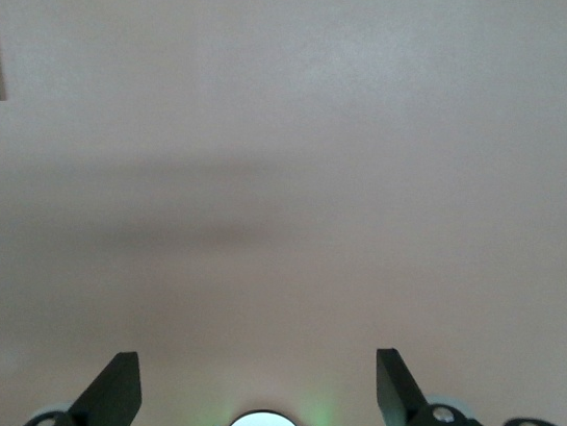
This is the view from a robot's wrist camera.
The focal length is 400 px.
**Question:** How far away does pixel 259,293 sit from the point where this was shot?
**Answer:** 0.677 meters.

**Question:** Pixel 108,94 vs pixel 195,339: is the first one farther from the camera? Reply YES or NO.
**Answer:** NO.

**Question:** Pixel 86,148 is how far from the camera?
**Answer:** 0.613 meters.

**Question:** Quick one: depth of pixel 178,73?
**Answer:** 0.582 meters.

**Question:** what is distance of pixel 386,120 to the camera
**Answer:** 0.598 meters.

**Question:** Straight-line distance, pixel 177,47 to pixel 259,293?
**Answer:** 0.401 meters.

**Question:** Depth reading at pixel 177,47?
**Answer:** 0.572 meters.

